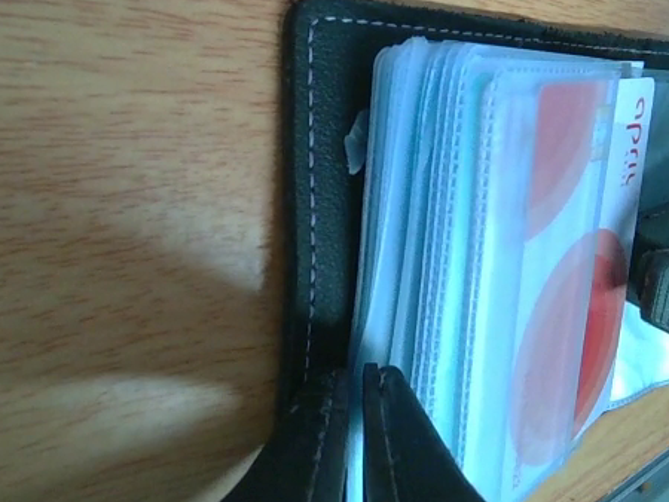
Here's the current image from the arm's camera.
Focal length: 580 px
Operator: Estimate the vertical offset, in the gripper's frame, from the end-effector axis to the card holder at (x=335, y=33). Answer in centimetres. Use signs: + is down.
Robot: -5.6
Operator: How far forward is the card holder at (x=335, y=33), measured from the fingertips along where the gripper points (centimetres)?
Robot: 1.4
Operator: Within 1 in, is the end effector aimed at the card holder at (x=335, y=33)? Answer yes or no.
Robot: No
